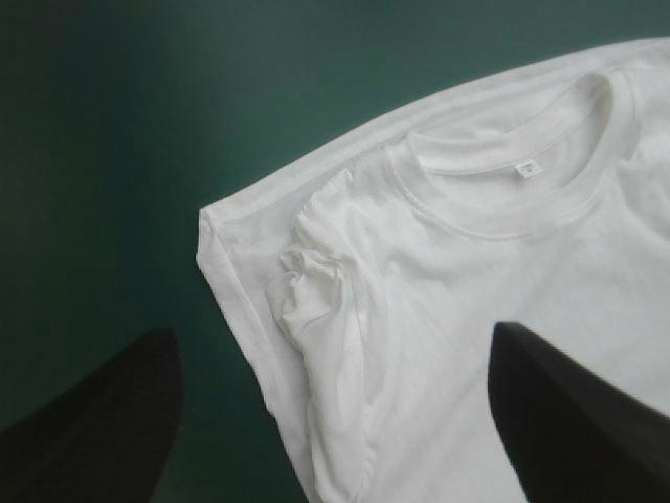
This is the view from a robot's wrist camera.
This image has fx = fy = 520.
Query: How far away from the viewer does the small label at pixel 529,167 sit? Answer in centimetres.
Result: 39.1
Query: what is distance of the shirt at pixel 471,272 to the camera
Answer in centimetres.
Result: 37.5
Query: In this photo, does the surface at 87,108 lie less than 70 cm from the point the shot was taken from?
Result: Yes
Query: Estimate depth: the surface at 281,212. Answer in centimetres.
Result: 38.2
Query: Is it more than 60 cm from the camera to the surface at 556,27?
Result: No
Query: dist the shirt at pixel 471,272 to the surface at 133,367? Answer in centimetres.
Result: 31.1
